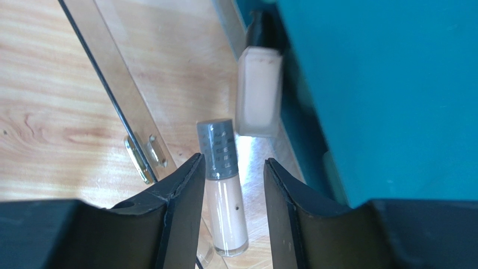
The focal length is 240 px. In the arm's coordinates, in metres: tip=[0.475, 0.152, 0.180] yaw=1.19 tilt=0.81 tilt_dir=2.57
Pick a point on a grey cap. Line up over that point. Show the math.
Grey cap: pixel (219, 152)
Spot straight below the gripper: (226, 152)
Offset right in the picture ~ -0.005 m
Offset up in the picture ~ 0.000 m
Picture right, in the arm's axes = (cos(yaw), sin(yaw)) = (cos(1.19), sin(1.19)) = (0.372, 0.928)
Picture up, in the arm's axes = (-sin(yaw), cos(yaw)) = (-0.928, 0.372)
Move = offset right * picture right + offset up * picture up = -0.005 * (0.372, 0.928) + 0.000 * (-0.928, 0.372) = (-0.002, -0.005) m
New position = tip + move = (0.475, 0.152) + (-0.002, -0.005) = (0.473, 0.147) m
Distance to move = sqrt((-0.002)**2 + (-0.005)**2) = 0.005 m
Lined up before the move (within 0.02 m)? 0.005 < 0.02, so yes
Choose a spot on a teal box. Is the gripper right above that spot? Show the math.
Teal box: pixel (393, 84)
Spot straight below the gripper: (226, 152)
Offset right in the picture ~ 0.108 m
Offset up in the picture ~ 0.048 m
Picture right, in the arm's axes = (cos(yaw), sin(yaw)) = (cos(1.19), sin(1.19)) = (0.372, 0.928)
Picture up, in the arm's axes = (-sin(yaw), cos(yaw)) = (-0.928, 0.372)
Move = offset right * picture right + offset up * picture up = 0.108 * (0.372, 0.928) + 0.048 * (-0.928, 0.372) = (-0.004, 0.118) m
New position = tip + move = (0.475, 0.152) + (-0.004, 0.118) = (0.471, 0.270) m
Distance to move = sqrt((-0.004)**2 + 0.118**2) = 0.118 m
Lined up (within 0.02 m)? 0.118 >= 0.02, so no
